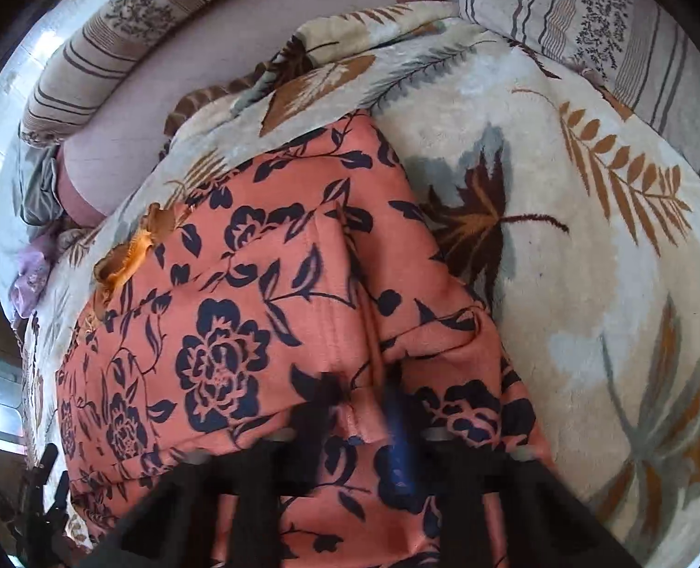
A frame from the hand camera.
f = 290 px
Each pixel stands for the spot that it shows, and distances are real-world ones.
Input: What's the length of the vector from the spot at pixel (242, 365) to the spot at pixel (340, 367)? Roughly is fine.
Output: Roughly 2 in
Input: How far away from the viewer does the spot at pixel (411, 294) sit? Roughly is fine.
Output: Roughly 5 in
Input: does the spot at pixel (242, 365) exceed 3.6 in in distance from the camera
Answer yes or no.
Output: Yes
